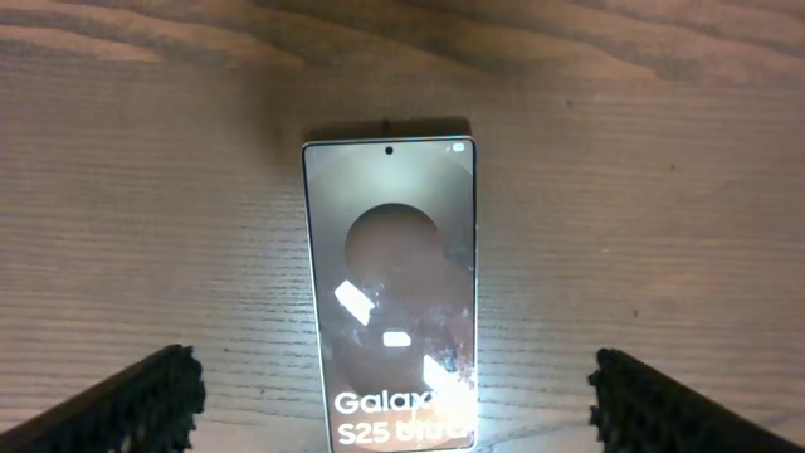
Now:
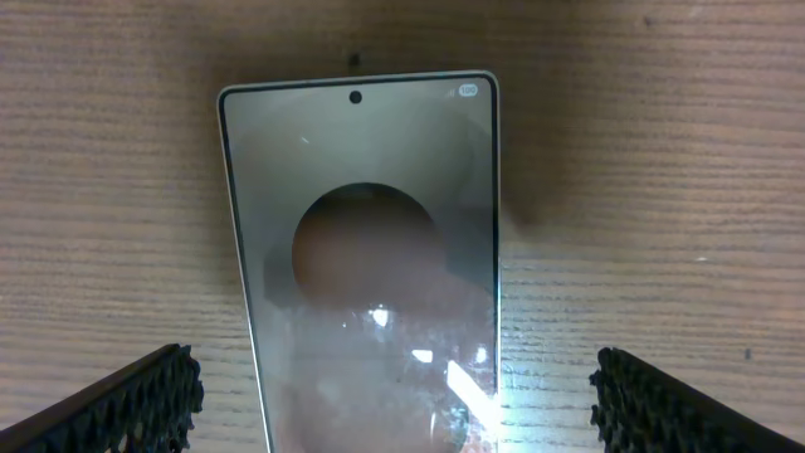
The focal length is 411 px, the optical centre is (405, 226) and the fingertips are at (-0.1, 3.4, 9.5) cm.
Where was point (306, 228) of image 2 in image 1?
[355, 232]
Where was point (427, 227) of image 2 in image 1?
[431, 229]
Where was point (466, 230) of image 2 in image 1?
[455, 231]
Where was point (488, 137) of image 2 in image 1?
[470, 176]
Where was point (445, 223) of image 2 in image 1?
[443, 226]
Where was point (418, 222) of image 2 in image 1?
[426, 226]
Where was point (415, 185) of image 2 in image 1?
[425, 205]
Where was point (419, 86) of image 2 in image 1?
[428, 144]
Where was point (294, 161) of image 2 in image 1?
[349, 189]
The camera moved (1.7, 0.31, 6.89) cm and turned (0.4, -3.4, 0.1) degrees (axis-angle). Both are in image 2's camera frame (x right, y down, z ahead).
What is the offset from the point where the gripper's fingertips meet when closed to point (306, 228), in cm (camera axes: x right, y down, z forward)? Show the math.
Same point in image 1: (355, 232)
Lens distortion: small
Without the rotation = (355, 232) rotated by (-0.4, 3.4, -0.1) degrees = (380, 235)
Shift in x = 380 − 306 = 74 px
Pixels from centre = 380 − 405 = -25 px
Depth = (focal length × move right − pixels from centre × move ahead) ÷ shift = (411 × 1.7 − (-25) × 6.89) ÷ 74 = (698.7 − (-172.25)) ÷ 74 = 870.95 ÷ 74 = 11.8 cm
Right of the camera = (x − centre x) × depth ÷ focal length = (306 − 405) × 11.8 ÷ 411 = -2.8 cm
Down from the camera = (y − centre y) × depth ÷ focal length = (228 − 226) × 11.8 ÷ 411 = 0.1 cm
From the fingertips = (right, down, depth) − fingertips = (-2.8, 0.1, 11.8) − (-0.1, 3.4, 9.5) = (-2.7, -3.3, 2.3) cm
Between the fingers? no
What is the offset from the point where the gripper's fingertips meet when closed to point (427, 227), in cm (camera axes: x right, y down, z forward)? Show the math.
Same point in image 1: (431, 229)
Lens distortion: small
Without the rotation = (431, 229) rotated by (-0.4, 3.4, -0.1) degrees = (456, 232)
Shift in x = 456 − 427 = 29 px
Pixels from centre = 456 − 405 = 51 px
Depth = (focal length × move right − pixels from centre × move ahead) ÷ shift = (411 × 1.7 − 51 × 6.89) ÷ 29 = (698.7 − 351.39) ÷ 29 = 347.31 ÷ 29 = 12.0 cm
Right of the camera = (x − centre x) × depth ÷ focal length = (427 − 405) × 12.0 ÷ 411 = 0.6 cm
Down from the camera = (y − centre y) × depth ÷ focal length = (227 − 226) × 12.0 ÷ 411 = 0.0 cm
From the fingertips = (right, down, depth) − fingertips = (0.6, 0.0, 12.0) − (-0.1, 3.4, 9.5) = (0.7, -3.4, 2.5) cm
Between the fingers? no
